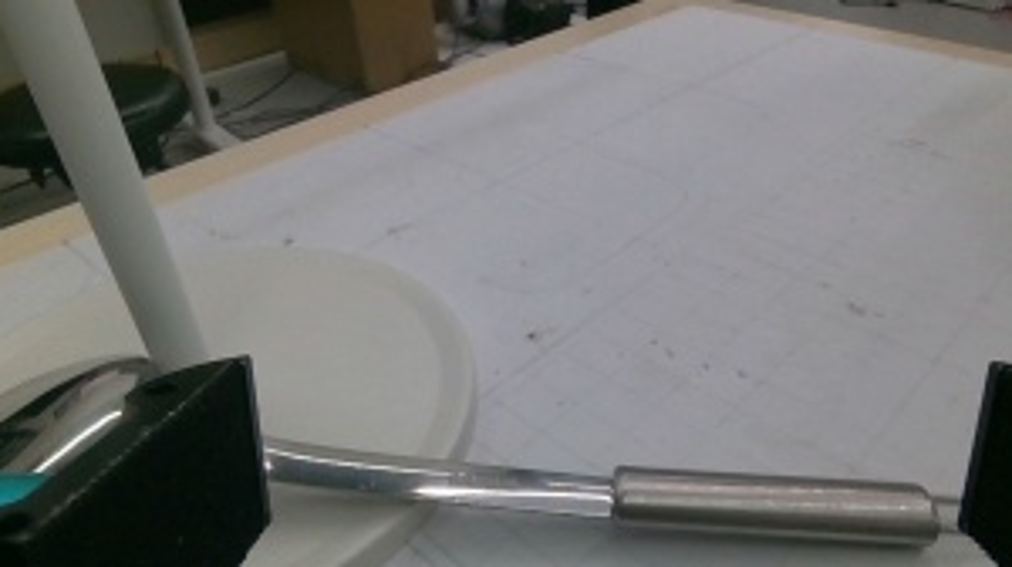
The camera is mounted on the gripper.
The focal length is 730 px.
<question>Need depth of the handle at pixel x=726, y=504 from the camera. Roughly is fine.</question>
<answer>23 cm</answer>
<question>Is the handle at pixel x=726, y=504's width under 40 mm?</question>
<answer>yes</answer>
